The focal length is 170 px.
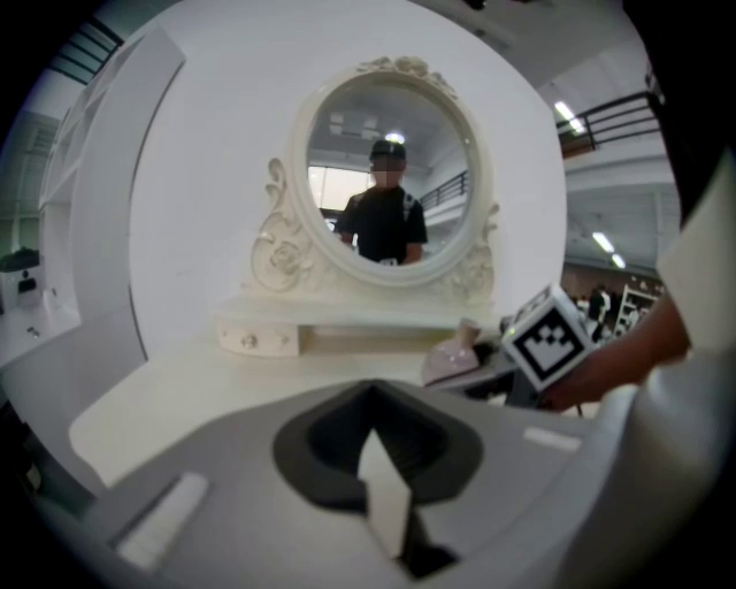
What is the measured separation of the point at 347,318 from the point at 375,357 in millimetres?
106

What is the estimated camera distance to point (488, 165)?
36.7 centimetres

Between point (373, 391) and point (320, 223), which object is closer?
point (373, 391)

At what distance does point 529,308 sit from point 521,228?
52.0 cm

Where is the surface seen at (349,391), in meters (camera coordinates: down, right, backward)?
(0.055, -0.011, -0.091)

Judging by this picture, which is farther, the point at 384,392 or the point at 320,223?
the point at 320,223

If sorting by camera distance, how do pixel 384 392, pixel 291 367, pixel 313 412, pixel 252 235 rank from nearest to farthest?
pixel 313 412 < pixel 384 392 < pixel 291 367 < pixel 252 235

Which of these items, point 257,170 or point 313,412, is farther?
point 257,170

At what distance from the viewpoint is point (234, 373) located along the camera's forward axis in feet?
0.763

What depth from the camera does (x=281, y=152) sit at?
29.9cm

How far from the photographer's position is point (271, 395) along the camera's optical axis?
212 millimetres

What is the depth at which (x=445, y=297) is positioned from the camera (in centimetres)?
44.7

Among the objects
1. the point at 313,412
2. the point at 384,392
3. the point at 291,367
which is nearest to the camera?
the point at 313,412

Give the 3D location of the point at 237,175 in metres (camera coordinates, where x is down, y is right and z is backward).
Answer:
(-0.285, -0.312, -0.304)

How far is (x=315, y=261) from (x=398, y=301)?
221 mm

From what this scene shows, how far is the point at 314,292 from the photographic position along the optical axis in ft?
1.302

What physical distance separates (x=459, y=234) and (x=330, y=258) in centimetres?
34.2

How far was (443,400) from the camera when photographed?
7.5cm

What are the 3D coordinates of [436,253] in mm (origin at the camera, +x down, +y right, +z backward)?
(-108, 177, -431)

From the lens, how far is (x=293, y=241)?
35.6 cm

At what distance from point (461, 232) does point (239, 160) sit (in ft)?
1.950

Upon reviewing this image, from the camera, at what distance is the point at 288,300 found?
0.384 meters

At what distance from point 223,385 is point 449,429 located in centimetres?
30.6
